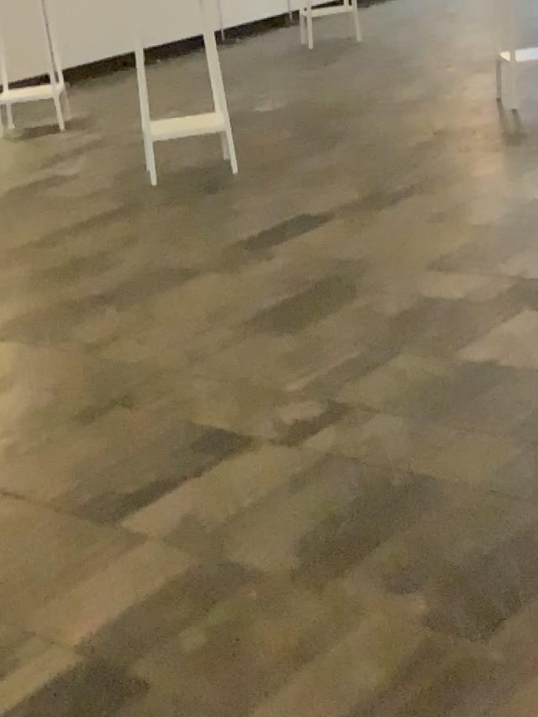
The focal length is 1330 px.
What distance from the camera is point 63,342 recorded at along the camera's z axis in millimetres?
4729

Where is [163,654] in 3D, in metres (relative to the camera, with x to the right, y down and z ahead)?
(-0.22, 0.62, 2.83)

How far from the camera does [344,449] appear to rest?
371 centimetres

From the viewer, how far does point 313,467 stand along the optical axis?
11.9ft

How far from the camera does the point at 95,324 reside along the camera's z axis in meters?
4.87

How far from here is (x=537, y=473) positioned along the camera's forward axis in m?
3.46

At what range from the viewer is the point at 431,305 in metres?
4.67

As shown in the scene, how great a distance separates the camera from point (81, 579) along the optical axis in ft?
10.4

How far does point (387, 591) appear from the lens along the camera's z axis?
9.77 ft

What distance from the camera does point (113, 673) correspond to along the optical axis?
2.78 m
